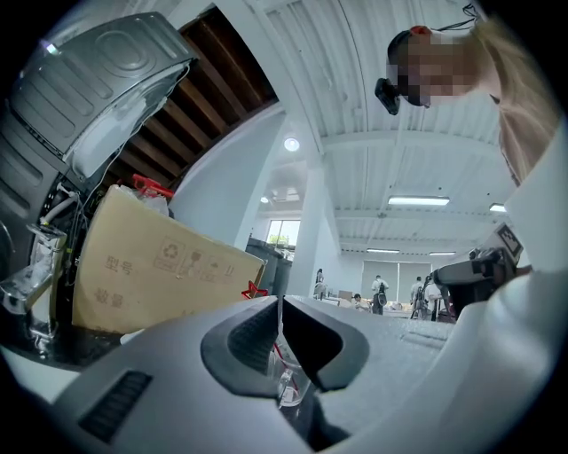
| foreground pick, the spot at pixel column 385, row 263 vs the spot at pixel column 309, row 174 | spot at pixel column 309, row 174 |
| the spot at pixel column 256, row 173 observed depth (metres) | 0.9 |
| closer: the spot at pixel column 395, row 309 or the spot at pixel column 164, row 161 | spot at pixel column 164, row 161 |
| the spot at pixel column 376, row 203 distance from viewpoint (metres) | 2.6 |
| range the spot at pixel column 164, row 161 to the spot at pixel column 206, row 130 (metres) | 0.7 |
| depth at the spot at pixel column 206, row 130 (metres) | 1.3 |
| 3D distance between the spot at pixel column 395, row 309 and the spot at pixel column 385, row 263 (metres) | 2.0 |
